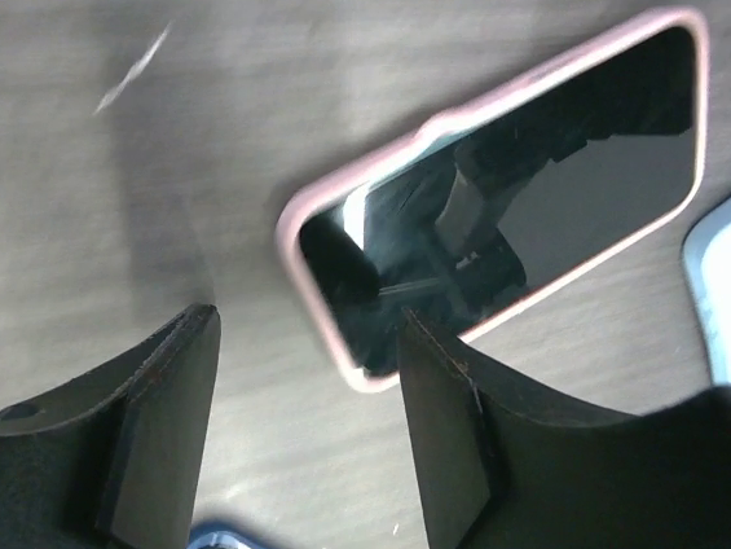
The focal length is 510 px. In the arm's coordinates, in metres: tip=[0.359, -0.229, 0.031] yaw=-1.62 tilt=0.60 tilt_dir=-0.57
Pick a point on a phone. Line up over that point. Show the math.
Phone: pixel (522, 187)
Spot straight below the gripper: (291, 295)
Gap right in the image ~ 0.072 m
Gap up in the image ~ 0.033 m
Image right, in the arm's axes = (cos(yaw), sin(yaw)) = (cos(-1.62), sin(-1.62)) = (-0.049, -0.999)
Image up, in the arm's axes = (-sin(yaw), cos(yaw)) = (0.999, -0.049)
Move = gap right * image right + gap up * image up = 0.072 * (-0.049, -0.999) + 0.033 * (0.999, -0.049) = (0.029, -0.074) m
Goal = tip + move = (0.359, -0.229) + (0.029, -0.074) = (0.388, -0.303) m
Distance to move = sqrt(0.029**2 + (-0.074)**2) = 0.079 m
Lined up before the move (within 0.02 m)? 0.079 >= 0.02, so no
